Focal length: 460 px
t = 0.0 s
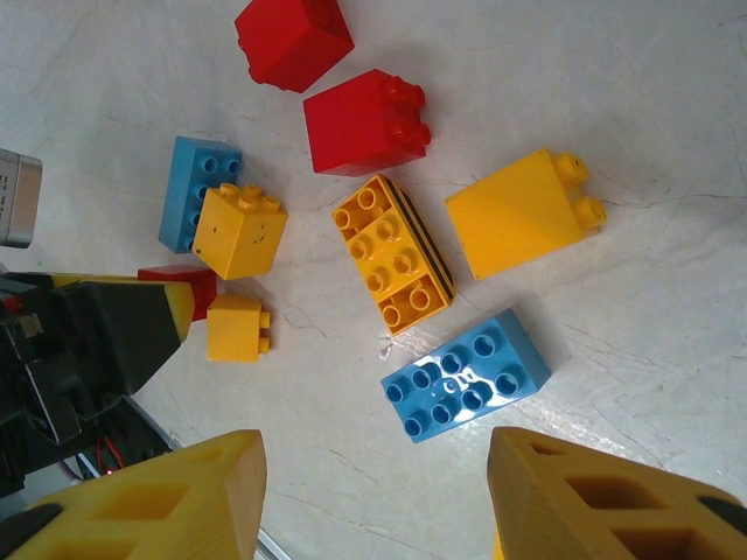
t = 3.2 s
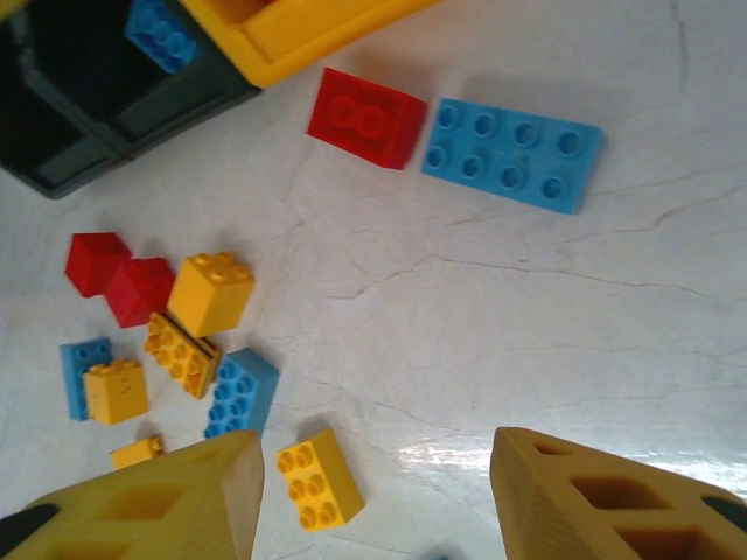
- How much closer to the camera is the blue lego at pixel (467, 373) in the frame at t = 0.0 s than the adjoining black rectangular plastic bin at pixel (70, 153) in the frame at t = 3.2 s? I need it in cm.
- 12.8 cm
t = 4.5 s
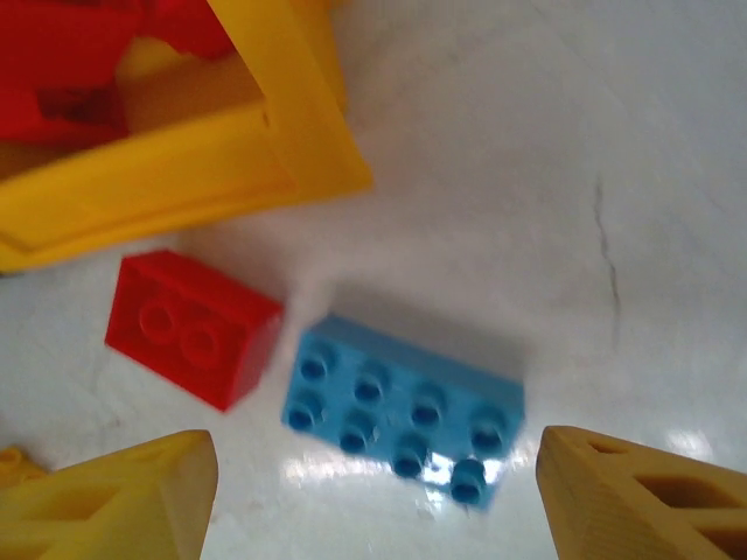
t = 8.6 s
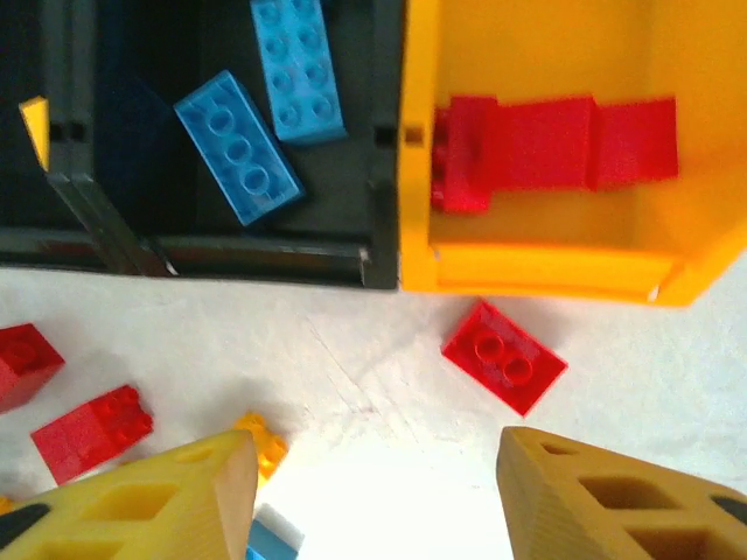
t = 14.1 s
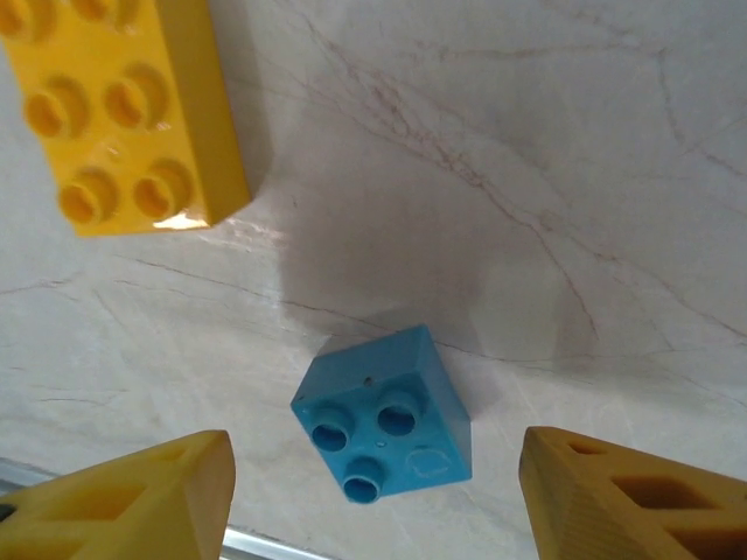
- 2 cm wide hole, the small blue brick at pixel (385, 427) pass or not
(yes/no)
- no
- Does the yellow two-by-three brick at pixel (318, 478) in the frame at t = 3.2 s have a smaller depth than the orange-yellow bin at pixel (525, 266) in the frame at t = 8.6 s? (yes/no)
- no
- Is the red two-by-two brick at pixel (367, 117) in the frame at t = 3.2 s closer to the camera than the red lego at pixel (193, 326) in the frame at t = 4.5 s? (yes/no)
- no
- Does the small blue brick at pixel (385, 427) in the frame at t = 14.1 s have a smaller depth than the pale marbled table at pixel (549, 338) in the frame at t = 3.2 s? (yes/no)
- yes
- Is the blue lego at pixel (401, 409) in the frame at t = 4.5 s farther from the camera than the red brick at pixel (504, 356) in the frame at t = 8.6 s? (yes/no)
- no
